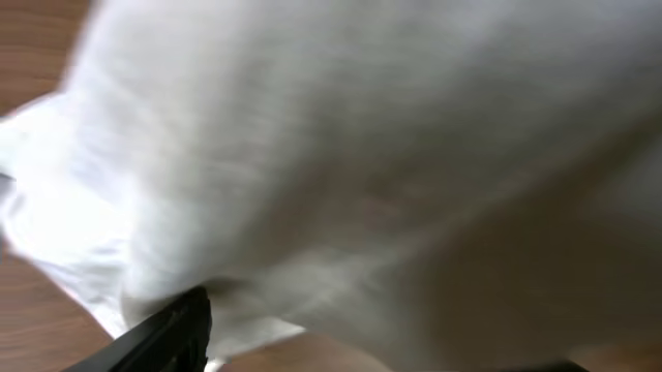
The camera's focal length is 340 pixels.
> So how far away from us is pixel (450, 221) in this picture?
4.7in.
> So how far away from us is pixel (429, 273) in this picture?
4.9in.
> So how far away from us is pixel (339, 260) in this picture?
4.9in.
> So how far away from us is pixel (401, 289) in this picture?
5.0in.
